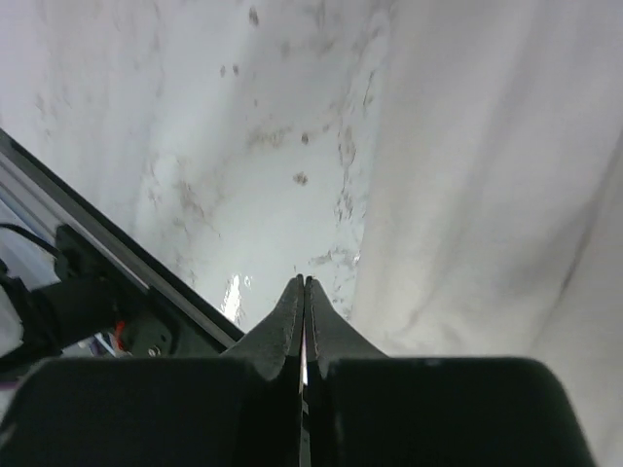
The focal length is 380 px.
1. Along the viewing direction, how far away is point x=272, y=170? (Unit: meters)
0.257 m
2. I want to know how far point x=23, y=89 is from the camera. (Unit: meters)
0.411 m
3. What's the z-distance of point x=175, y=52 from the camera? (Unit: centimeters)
28.0 cm
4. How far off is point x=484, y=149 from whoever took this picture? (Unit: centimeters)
18.6 cm
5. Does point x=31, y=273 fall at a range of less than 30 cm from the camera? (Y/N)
N
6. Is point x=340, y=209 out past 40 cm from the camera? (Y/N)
N
